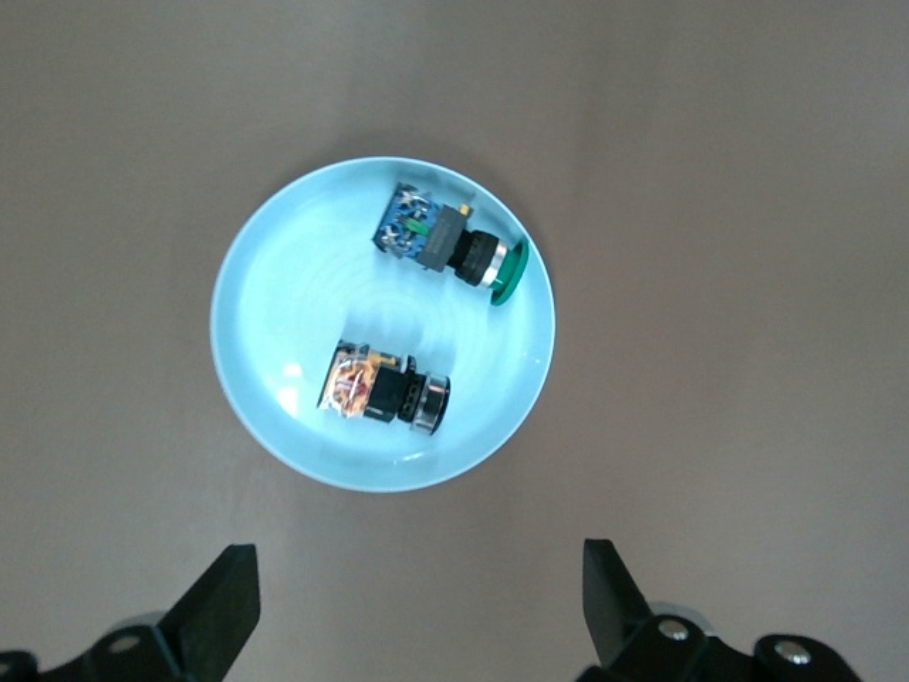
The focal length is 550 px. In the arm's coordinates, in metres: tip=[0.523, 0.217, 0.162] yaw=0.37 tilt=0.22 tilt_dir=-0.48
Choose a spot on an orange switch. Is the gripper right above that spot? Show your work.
Orange switch: at (388, 391)
Spot straight below the gripper: (401, 398)
Offset right in the picture ≈ -0.007 m
Offset up in the picture ≈ 0.004 m
Picture right, in the arm's axes = (cos(yaw), sin(yaw)) = (cos(0.37), sin(0.37)) = (0.932, 0.362)
Picture up, in the arm's axes = (-sin(yaw), cos(yaw)) = (-0.362, 0.932)
Move = offset right · picture right + offset up · picture up = -0.007 · (0.932, 0.362) + 0.004 · (-0.362, 0.932) = (-0.008, 0.001) m
Target = tip + move = (0.523, 0.217) + (-0.008, 0.001) = (0.515, 0.218) m
Distance to move = √((-0.008)² + 0.001²) = 0.008 m
Lined up (within 0.02 m)? 0.008 < 0.02, so yes
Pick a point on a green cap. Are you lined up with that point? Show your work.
Green cap: at (513, 273)
Spot straight below the gripper: (401, 398)
Offset right in the picture ≈ 0.062 m
Offset up in the picture ≈ 0.065 m
Picture right, in the arm's axes = (cos(yaw), sin(yaw)) = (cos(0.37), sin(0.37)) = (0.932, 0.362)
Picture up, in the arm's axes = (-sin(yaw), cos(yaw)) = (-0.362, 0.932)
Move = offset right · picture right + offset up · picture up = 0.062 · (0.932, 0.362) + 0.065 · (-0.362, 0.932) = (0.034, 0.083) m
Target = tip + move = (0.523, 0.217) + (0.034, 0.083) = (0.557, 0.300) m
Distance to move = √(0.034² + 0.083²) = 0.090 m
Lined up (within 0.02 m)? 0.090 ≥ 0.02, so no
